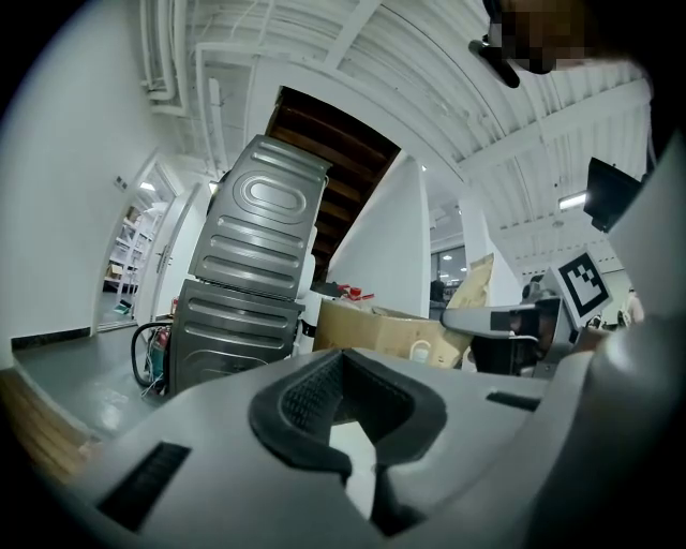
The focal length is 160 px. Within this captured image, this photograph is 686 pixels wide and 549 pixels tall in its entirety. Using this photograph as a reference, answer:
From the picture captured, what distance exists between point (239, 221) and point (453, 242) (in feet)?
22.007

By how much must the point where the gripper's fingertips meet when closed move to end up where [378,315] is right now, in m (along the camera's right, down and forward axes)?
(0.129, 0.106, 0.472)

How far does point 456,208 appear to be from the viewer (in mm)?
4086

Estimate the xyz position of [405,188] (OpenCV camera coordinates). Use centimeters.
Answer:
(61.4, -81.7, 139.8)

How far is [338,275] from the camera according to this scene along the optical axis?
7.487 ft

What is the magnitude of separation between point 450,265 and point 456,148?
5181 millimetres

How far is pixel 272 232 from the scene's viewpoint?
0.676 metres

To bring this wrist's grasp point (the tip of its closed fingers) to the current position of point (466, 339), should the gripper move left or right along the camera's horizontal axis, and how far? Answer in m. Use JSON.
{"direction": "right", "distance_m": 0.132}

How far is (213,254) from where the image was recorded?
1.809 feet

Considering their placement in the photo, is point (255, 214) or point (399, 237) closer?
point (255, 214)

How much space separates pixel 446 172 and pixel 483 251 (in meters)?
0.904

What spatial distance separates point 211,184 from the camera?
5.564 feet

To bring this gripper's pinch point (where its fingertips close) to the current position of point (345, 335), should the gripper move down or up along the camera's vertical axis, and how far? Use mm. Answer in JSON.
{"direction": "down", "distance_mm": 226}

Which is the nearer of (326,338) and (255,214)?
(255,214)

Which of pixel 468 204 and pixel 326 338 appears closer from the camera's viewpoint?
pixel 326 338

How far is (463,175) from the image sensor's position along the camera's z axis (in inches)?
54.09

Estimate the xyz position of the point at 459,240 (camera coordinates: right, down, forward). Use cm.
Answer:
(438.5, -120.3, 523.1)

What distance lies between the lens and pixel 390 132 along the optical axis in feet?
3.605

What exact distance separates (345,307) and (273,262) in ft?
1.277

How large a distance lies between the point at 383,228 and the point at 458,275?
17.190 feet

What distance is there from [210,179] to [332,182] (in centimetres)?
180.0

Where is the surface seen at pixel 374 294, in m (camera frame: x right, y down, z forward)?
(0.302, 0.199, 1.471)

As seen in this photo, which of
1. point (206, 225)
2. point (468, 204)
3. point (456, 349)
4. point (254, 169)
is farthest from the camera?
point (468, 204)

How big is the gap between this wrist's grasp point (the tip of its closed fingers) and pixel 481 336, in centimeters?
13.7

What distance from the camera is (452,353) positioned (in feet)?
0.497

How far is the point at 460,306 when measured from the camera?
0.168m

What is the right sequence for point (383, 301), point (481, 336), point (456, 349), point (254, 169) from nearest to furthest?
point (481, 336)
point (456, 349)
point (254, 169)
point (383, 301)
